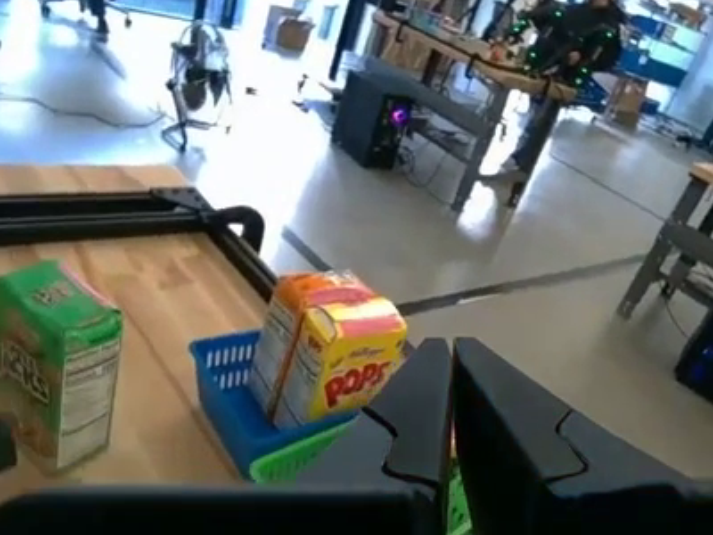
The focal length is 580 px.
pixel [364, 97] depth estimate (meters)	3.54
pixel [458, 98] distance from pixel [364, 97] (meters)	0.58
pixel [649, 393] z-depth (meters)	2.31
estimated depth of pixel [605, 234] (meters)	3.85
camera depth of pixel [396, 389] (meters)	0.08
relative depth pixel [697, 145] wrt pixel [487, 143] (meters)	1.15
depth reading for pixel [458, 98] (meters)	3.56
